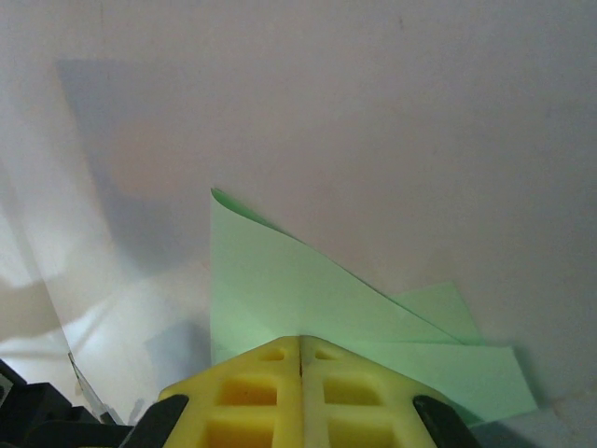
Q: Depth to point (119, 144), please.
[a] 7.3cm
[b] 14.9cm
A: b
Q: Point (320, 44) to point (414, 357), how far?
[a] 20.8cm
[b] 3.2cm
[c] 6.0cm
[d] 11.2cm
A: c
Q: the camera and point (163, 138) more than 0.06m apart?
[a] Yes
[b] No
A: a
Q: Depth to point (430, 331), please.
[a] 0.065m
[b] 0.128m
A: a
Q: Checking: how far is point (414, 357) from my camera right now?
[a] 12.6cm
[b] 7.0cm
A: b
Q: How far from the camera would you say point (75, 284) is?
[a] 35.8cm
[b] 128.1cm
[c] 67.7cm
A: a
